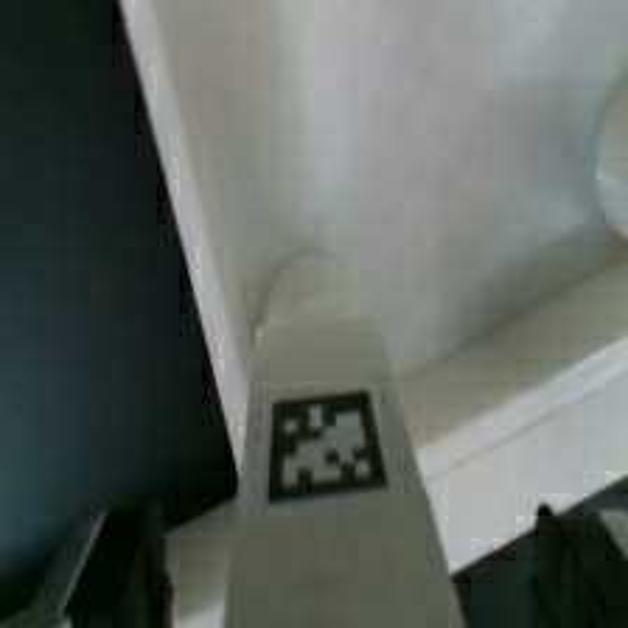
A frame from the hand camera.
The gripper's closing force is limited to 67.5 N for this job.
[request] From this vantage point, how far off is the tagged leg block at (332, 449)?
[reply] About 8.4 centimetres from the camera.
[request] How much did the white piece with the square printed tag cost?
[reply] I can't tell its price from the photo.
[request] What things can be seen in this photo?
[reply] A white piece with a black-and-white tag, a pale surface with raised white edges, part of a rounded white object, a dark area and dark gripper parts.
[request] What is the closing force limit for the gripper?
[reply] The closing force limit is 67.5 N.
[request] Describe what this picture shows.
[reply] A close-up view shows a white piece with a black-and-white square tag on it, in front of a pale surface with raised white edges, with a dark area to the left and dark gripper parts at the lower corners.
